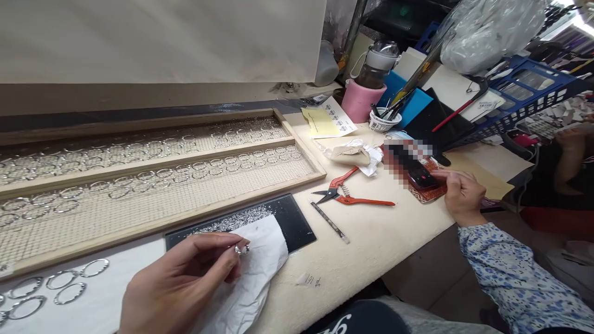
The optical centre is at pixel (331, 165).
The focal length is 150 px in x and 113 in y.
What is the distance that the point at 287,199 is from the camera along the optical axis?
26.0 centimetres

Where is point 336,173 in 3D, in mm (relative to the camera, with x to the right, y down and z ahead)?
(11, 22, 316)

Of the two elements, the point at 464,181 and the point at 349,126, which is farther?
the point at 349,126

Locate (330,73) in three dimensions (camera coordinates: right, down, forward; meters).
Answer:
(-0.002, -0.421, 0.502)

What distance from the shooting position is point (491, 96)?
27.3 centimetres

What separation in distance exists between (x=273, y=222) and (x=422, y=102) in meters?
0.49

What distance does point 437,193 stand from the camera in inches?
12.98

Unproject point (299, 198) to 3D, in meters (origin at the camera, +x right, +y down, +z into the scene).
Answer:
(-0.058, 0.079, 0.268)

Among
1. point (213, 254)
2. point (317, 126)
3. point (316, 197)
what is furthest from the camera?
point (317, 126)

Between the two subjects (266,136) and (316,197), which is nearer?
(316,197)

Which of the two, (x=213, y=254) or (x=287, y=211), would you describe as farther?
(x=287, y=211)

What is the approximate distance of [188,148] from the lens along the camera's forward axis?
0.932 ft

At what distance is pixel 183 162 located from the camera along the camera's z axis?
0.26 meters

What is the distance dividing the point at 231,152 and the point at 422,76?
47.5 cm

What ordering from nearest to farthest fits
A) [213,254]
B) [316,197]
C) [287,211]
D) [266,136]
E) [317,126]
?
[213,254] < [287,211] < [316,197] < [266,136] < [317,126]

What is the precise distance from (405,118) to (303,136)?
30.4 centimetres

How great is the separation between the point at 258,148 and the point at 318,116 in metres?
0.23

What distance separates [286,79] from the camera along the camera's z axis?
0.815 ft

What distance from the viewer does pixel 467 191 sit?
27.0 cm

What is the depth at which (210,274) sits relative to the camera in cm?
14.7

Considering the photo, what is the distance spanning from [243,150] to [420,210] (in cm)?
39.2

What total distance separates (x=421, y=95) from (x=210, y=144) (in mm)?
512

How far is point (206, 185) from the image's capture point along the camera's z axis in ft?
0.82
